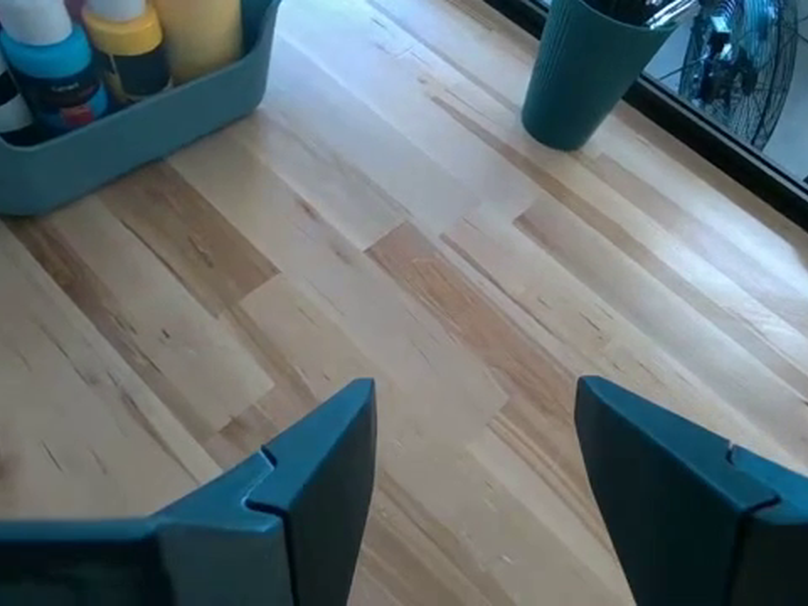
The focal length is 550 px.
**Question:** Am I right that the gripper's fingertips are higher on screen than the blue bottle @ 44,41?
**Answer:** no

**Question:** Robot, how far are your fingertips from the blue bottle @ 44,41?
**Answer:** approximately 0.265 metres

